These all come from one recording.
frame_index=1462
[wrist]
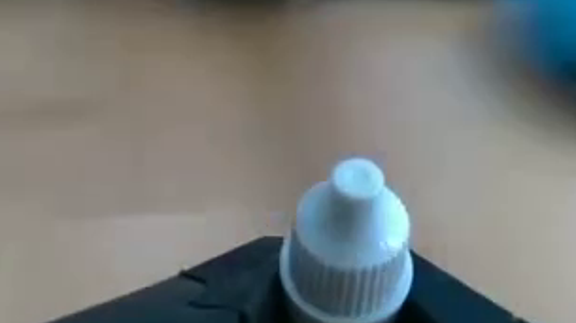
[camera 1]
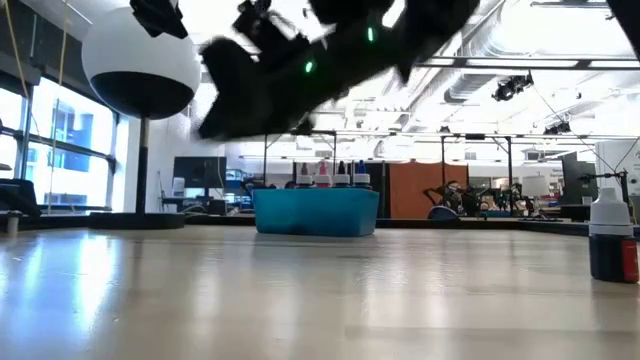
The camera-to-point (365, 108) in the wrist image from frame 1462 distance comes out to 11.6 inches.
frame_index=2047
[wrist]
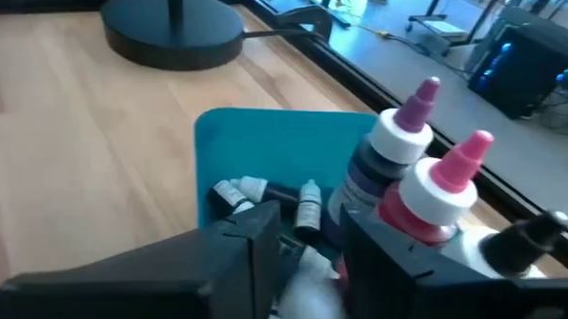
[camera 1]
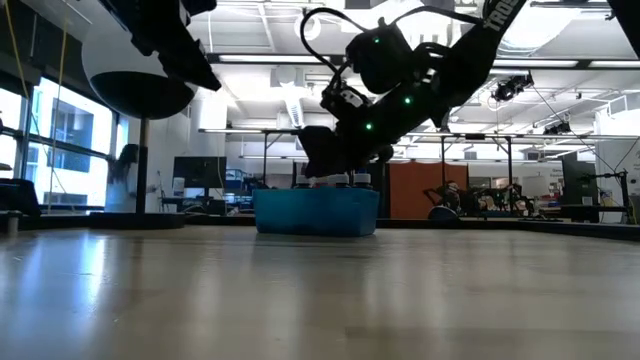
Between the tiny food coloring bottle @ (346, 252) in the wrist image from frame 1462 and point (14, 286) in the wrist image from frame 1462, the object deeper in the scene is point (14, 286) in the wrist image from frame 1462.
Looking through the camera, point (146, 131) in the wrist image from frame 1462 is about 10.5 inches away.
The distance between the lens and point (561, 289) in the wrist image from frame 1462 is 9.0 inches.
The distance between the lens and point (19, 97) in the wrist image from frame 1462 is 10.8 inches.
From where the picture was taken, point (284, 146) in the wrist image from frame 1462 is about 10.6 inches away.
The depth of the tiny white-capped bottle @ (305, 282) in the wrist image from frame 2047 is 6.4 inches.
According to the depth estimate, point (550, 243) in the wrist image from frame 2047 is 3.6 inches from the camera.
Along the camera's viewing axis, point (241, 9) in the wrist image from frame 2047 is 18.1 inches out.
